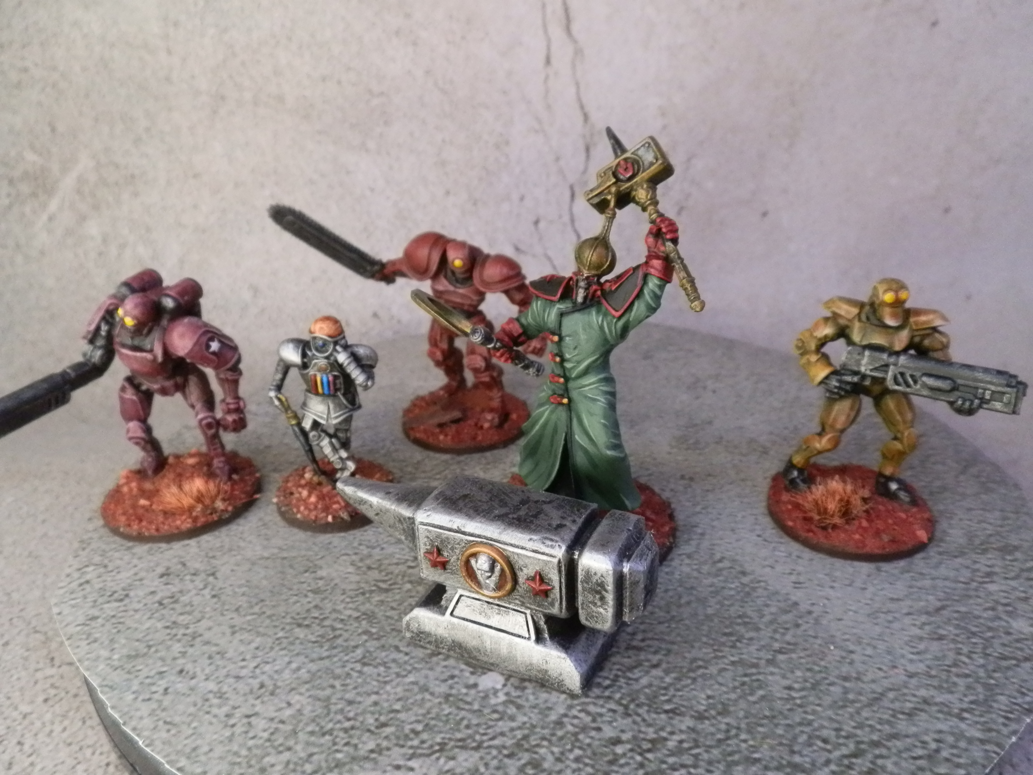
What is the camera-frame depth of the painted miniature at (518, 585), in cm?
13.5
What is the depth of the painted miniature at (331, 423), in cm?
16.6
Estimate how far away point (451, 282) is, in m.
0.18
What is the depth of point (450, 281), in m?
0.18
